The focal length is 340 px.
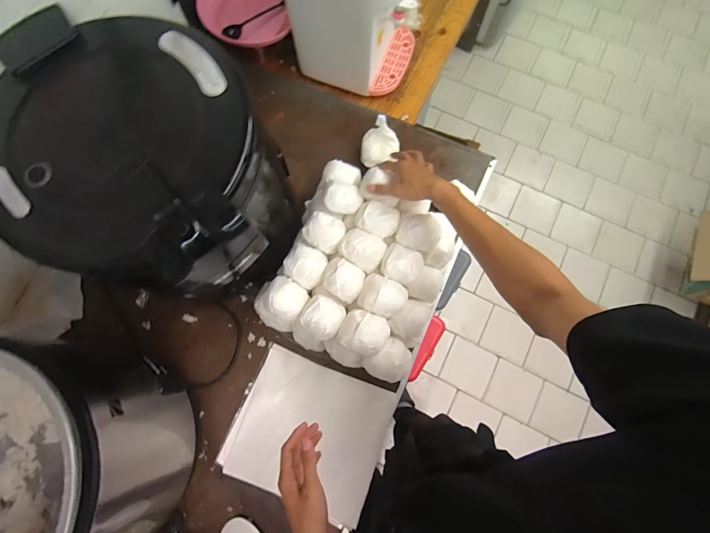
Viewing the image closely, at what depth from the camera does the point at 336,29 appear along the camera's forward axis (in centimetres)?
78.5

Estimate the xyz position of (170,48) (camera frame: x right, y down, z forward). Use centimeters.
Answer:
(-25.5, -30.1, 47.4)

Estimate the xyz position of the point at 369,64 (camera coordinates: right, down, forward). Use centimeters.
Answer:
(3.6, -49.3, 83.8)

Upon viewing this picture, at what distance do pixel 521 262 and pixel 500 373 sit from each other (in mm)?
1216

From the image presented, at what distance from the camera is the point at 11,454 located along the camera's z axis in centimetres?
59.7

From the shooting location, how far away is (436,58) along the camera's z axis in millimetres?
980

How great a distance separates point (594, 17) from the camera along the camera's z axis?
2.102m

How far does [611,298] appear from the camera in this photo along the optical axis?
1.608 m

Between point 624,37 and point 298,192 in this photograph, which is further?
point 624,37

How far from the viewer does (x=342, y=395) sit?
709mm

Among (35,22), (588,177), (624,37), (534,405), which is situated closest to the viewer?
(35,22)

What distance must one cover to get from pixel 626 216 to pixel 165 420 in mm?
2068

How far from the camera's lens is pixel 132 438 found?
24.86 inches

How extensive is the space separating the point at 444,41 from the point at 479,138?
938mm

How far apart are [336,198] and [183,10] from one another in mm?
650

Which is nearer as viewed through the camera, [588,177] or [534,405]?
[534,405]

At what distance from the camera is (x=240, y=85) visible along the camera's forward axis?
1.554 ft

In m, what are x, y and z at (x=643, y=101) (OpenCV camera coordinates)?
(1.585, -0.906, 1.884)

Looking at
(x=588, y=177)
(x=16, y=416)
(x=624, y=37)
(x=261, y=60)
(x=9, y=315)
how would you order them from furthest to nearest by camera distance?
1. (x=624, y=37)
2. (x=588, y=177)
3. (x=261, y=60)
4. (x=9, y=315)
5. (x=16, y=416)

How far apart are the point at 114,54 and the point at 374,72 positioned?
0.572 metres

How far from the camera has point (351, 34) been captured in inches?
30.95

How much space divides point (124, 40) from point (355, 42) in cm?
48.1

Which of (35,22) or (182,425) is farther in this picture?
(182,425)
